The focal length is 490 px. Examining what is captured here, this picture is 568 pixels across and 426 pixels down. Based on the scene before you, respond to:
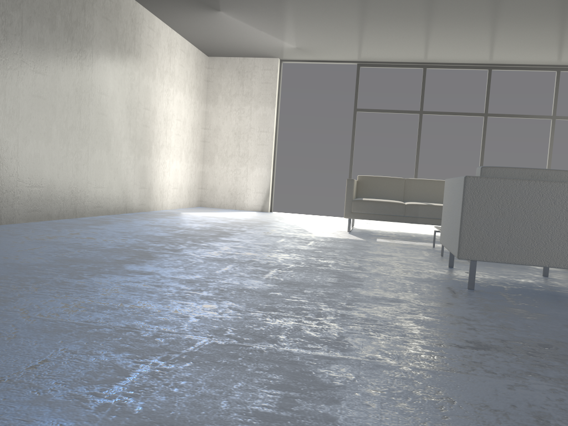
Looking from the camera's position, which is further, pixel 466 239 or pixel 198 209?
pixel 198 209

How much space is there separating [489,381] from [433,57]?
6782 mm

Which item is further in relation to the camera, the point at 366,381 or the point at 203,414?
the point at 366,381

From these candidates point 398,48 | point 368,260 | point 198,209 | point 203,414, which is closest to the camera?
point 203,414

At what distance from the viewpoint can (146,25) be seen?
19.8 ft

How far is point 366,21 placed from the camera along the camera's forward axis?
5936mm

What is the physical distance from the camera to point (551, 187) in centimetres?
247

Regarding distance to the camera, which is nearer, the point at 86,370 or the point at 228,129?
the point at 86,370

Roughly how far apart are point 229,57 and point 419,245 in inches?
197

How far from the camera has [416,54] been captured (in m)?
7.17

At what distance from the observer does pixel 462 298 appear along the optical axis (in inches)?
92.3

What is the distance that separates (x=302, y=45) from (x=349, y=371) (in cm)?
646

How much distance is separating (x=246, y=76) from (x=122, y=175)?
3.17 metres

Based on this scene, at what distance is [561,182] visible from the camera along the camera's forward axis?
97.1 inches

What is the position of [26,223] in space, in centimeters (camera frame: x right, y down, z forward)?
(-221, 9, 422)

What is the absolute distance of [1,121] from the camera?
3.89 metres

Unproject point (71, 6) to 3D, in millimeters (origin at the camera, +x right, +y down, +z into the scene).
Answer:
(-1995, -1938, 4613)

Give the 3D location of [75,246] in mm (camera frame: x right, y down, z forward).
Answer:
(-1334, 211, 3151)

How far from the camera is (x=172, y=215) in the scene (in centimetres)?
612

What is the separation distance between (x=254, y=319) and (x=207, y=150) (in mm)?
6739

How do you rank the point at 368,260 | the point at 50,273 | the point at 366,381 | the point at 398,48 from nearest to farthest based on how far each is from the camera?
the point at 366,381, the point at 50,273, the point at 368,260, the point at 398,48

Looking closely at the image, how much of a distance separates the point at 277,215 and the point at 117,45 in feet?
10.7

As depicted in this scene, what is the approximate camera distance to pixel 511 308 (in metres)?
2.20
